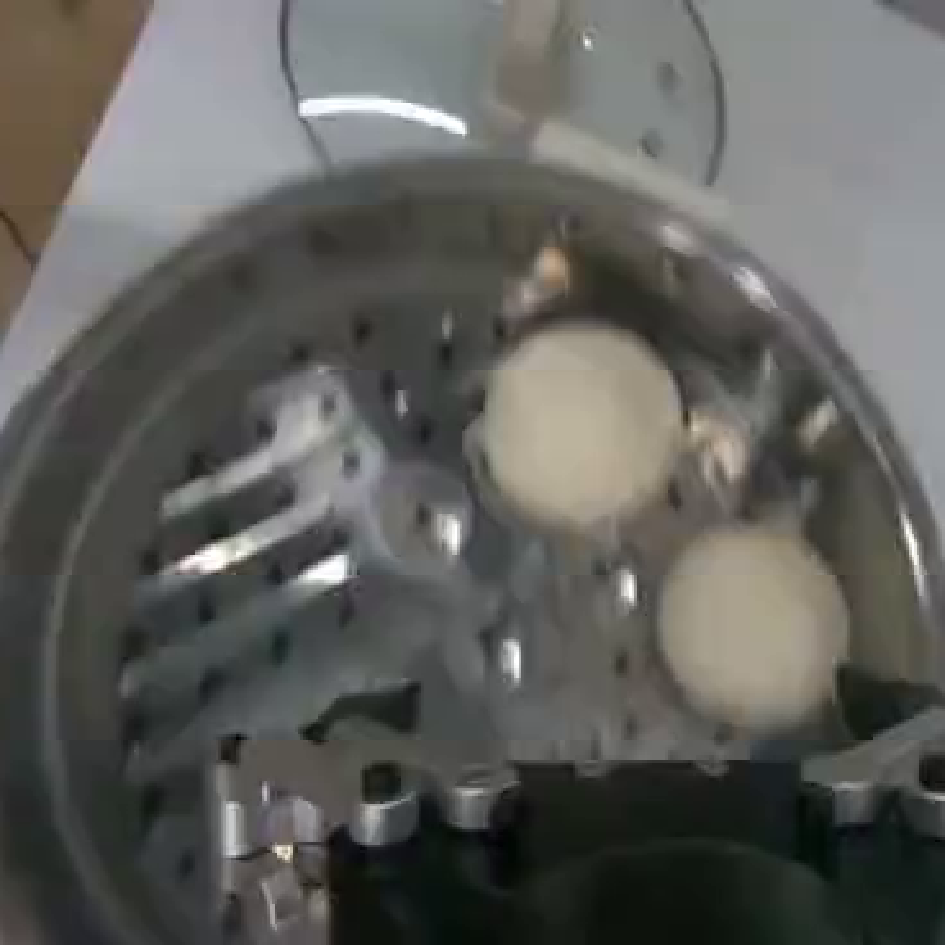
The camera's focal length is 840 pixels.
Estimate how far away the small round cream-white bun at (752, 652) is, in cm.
30.7
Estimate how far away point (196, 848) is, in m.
0.260
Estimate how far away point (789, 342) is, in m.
0.290
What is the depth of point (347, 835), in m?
0.116
